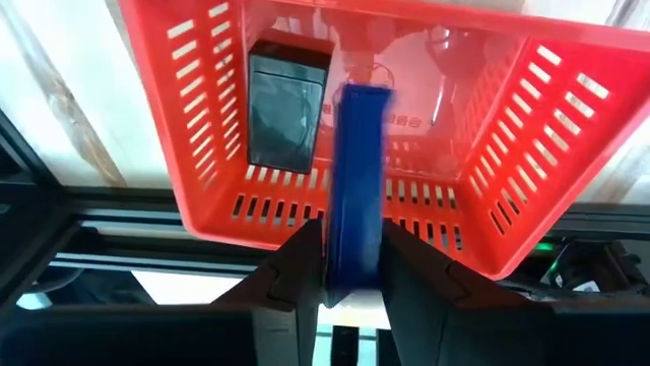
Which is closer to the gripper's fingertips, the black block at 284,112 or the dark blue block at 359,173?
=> dark blue block
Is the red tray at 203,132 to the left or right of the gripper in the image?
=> left
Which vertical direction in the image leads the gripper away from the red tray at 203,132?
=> down
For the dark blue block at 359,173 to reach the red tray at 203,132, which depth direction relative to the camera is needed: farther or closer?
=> farther
